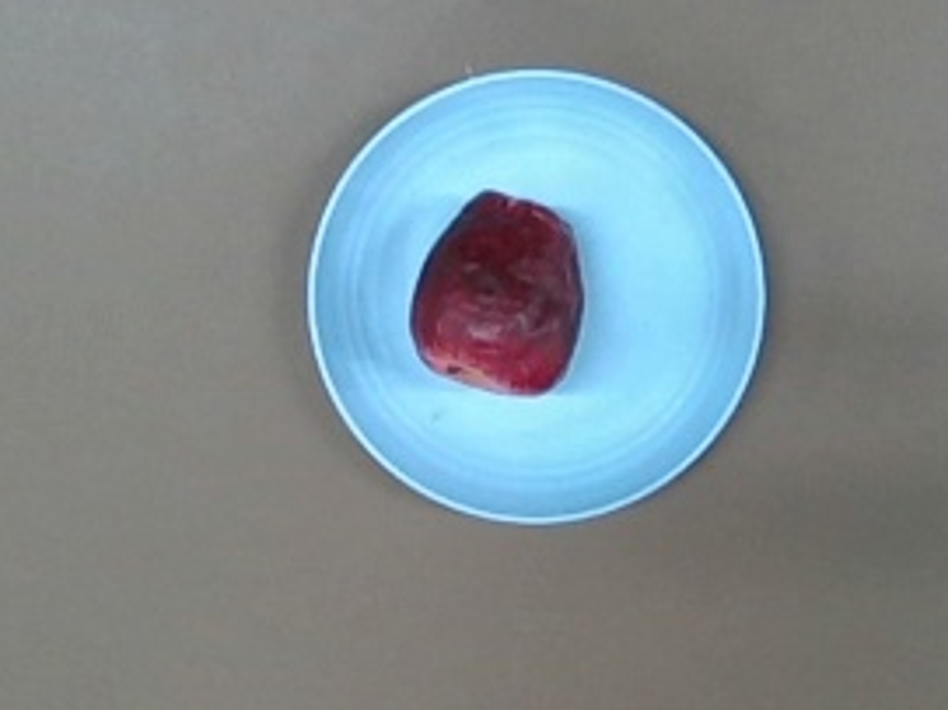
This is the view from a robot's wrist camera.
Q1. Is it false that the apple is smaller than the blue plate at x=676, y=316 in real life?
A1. no

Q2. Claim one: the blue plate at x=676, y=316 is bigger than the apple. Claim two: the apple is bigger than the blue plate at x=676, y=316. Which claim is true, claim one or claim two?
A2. claim one

